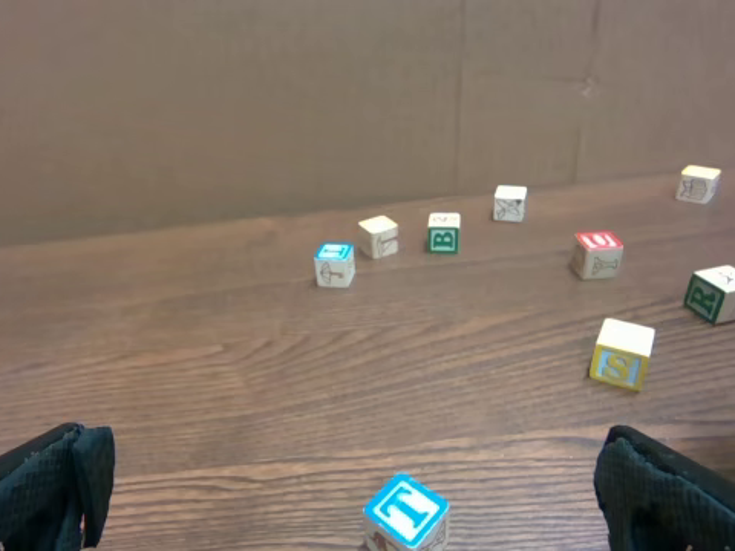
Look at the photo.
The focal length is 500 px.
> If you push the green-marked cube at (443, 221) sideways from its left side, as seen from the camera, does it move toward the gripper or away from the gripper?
Away from the gripper.
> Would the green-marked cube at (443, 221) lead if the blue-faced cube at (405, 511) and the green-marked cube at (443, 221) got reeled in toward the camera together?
No.
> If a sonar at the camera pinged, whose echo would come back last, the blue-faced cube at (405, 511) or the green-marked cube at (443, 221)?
The green-marked cube.
